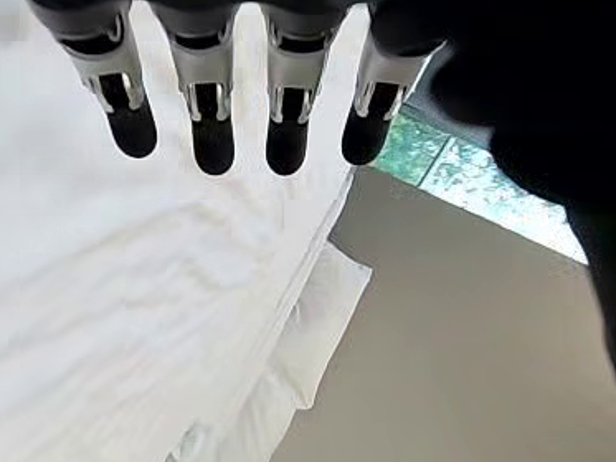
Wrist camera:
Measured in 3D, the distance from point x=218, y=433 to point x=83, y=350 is 88.4 centimeters.
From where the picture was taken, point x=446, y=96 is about 7.2 centimeters away.
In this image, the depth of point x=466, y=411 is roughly 137.4 centimeters.
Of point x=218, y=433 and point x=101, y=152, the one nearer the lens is point x=101, y=152.
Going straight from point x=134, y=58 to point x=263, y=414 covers 128.6 centimeters.
